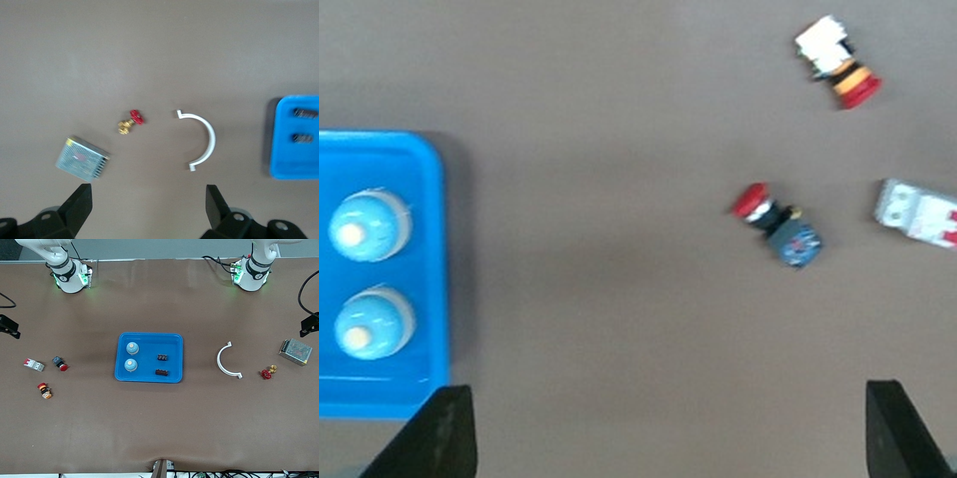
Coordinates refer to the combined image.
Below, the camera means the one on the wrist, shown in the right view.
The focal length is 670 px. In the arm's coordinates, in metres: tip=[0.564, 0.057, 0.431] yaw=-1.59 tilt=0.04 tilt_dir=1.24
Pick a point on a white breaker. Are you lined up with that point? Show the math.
White breaker: at (931, 215)
Spot straight below the gripper: (717, 170)
Offset right in the picture ≈ 0.172 m
Offset up in the picture ≈ -0.030 m
Picture right, in the arm's axes = (cos(yaw), sin(yaw)) = (cos(-1.59), sin(-1.59)) = (-0.019, -1.000)
Picture up, in the arm's axes = (-sin(yaw), cos(yaw)) = (1.000, -0.019)
Move = offset right × picture right + offset up × picture up = 0.172 × (-0.019, -1.000) + (-0.030) × (1.000, -0.019) = (-0.033, -0.171) m
Goal = tip + move = (0.564, 0.057) + (-0.033, -0.171) = (0.531, -0.114) m
Distance to move = √((-0.033)² + (-0.171)²) = 0.174 m
Lined up (within 0.02 m)? 0.174 ≥ 0.02, so no
